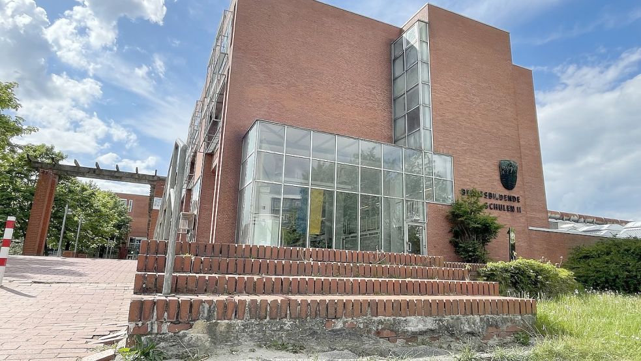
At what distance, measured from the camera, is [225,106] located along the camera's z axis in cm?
1498

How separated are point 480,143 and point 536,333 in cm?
1401

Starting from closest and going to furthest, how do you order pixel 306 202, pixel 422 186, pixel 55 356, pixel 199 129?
pixel 55 356 < pixel 306 202 < pixel 422 186 < pixel 199 129

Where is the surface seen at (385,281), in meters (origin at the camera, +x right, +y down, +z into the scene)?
(0.91, 1.42, 5.45)

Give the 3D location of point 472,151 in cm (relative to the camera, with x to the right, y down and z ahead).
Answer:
(691, -131, 1759)

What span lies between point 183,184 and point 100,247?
152 feet

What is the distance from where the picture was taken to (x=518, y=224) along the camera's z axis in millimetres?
17688

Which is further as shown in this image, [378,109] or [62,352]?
[378,109]

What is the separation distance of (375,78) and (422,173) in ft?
18.1

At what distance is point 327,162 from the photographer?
532 inches

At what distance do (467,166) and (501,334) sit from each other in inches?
517

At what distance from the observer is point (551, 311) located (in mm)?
6695

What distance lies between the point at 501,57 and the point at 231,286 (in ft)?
65.5

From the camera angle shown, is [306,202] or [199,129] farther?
[199,129]

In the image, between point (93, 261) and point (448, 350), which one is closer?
point (448, 350)

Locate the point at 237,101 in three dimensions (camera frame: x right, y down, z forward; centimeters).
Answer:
(-320, -305, 1495)

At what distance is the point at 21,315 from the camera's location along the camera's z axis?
4.82 meters

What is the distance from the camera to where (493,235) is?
621 inches

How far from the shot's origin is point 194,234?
52.4 ft

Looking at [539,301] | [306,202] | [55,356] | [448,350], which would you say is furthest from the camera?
[306,202]

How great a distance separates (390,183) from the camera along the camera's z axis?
14.6 metres

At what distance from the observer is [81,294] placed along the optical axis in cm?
659

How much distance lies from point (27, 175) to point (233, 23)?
20.3 m
